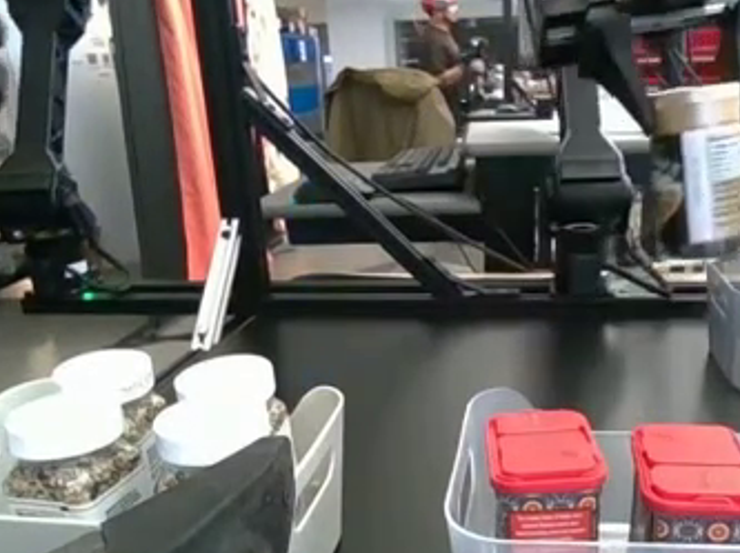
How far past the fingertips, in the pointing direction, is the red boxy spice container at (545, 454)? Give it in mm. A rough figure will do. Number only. 164
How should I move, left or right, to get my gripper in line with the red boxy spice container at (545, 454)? right
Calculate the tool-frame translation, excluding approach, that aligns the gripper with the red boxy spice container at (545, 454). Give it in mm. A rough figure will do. right 22, down 89
